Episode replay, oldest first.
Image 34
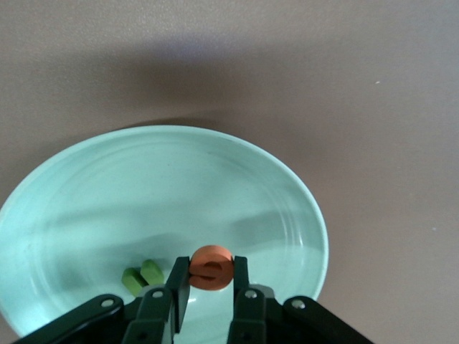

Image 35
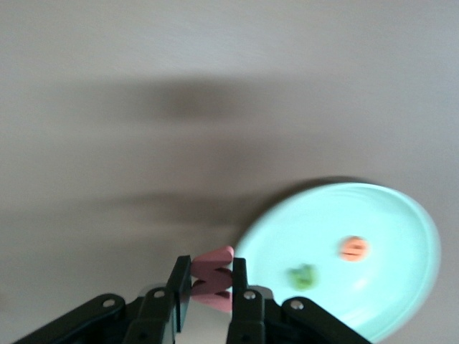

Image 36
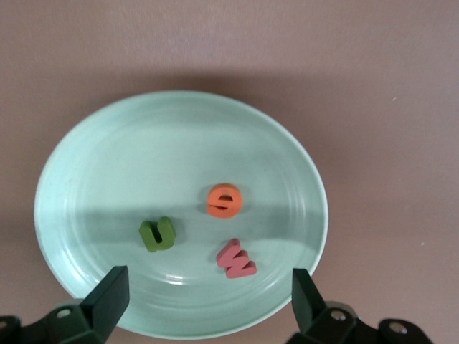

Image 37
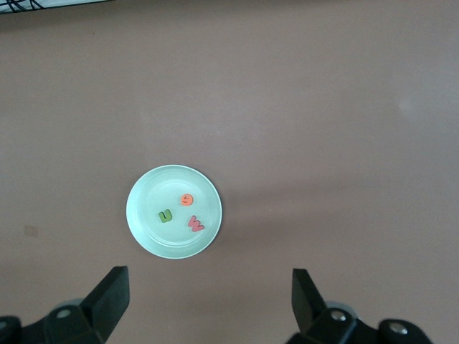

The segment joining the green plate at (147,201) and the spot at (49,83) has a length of 32.6 cm.
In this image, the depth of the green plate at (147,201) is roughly 59.2 cm.
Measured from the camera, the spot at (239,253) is 60.5 cm away.
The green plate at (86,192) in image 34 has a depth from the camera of 16.0 cm.
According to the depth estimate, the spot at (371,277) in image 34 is 23.0 cm from the camera.
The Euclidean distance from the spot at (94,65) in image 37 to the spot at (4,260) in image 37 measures 47.6 cm.
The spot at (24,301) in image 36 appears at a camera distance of 23.8 cm.
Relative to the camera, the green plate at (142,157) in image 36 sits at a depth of 19.2 cm.
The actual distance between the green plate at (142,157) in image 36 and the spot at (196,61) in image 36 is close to 7.4 cm.
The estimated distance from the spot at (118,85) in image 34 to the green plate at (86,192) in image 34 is 6.4 cm.
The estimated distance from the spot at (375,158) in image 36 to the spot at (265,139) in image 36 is 9.0 cm.
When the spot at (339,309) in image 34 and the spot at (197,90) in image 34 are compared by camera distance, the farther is the spot at (339,309) in image 34.
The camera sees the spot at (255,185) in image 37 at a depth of 59.4 cm.
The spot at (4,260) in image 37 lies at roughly 61.2 cm from the camera.
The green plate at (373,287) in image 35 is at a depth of 29.0 cm.
